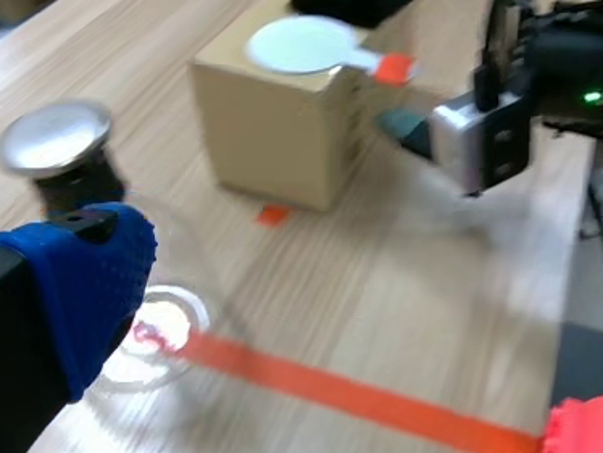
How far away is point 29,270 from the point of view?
0.289ft

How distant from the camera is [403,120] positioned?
1.362 ft

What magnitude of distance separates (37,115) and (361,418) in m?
0.221

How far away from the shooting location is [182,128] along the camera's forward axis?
0.532m

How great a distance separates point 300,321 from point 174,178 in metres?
0.167

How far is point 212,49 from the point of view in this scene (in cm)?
41.1

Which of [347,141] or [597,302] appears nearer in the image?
[347,141]

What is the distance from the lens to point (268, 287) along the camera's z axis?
1.349 ft

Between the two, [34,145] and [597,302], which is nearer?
[34,145]

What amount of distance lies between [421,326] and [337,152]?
0.130 m

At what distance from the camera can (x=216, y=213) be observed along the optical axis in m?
0.460

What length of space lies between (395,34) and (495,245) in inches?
6.82

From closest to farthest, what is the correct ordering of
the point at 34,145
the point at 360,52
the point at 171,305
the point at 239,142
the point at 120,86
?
the point at 34,145 → the point at 171,305 → the point at 360,52 → the point at 239,142 → the point at 120,86

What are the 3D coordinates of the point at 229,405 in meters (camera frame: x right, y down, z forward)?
(-0.039, 0.098, 0.355)

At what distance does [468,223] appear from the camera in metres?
0.433

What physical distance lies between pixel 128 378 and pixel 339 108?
205 mm

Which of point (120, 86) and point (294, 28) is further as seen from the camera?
point (120, 86)

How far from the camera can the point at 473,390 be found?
34.6 centimetres

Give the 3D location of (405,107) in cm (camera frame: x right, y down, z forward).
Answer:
(8.9, -10.2, 53.4)

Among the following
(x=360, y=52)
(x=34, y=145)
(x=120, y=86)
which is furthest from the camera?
(x=120, y=86)

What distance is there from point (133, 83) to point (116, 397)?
0.319 metres

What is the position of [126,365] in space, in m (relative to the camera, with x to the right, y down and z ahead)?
(-0.093, 0.074, 0.349)

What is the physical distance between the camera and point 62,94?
579mm
